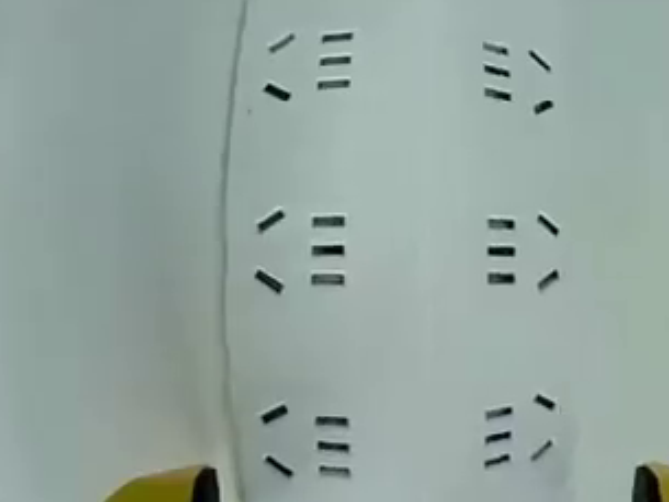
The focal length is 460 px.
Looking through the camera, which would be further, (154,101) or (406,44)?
(154,101)

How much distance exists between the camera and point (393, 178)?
107 millimetres

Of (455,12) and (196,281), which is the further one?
(196,281)

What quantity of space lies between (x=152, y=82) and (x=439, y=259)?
0.112m

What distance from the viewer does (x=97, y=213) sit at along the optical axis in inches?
5.59

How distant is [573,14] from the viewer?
13.6 centimetres

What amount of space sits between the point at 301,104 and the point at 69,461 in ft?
0.484

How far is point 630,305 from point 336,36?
0.413 feet

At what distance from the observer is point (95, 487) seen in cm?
13.9

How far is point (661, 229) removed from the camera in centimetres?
13.2

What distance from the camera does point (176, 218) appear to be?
141mm

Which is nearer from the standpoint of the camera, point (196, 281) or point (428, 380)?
point (428, 380)

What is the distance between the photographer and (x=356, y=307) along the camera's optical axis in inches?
4.19

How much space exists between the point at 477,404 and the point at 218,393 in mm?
80

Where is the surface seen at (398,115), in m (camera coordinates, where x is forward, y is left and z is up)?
(0.108, -0.014, 0.033)

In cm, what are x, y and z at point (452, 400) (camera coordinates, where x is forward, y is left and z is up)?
(10.2, -2.7, -3.5)

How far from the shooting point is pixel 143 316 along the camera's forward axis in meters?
0.140

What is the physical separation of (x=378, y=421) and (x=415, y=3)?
0.346 ft

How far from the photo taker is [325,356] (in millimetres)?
107

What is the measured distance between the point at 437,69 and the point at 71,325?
0.140m

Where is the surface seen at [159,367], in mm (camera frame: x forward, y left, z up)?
(140, 58, -36)
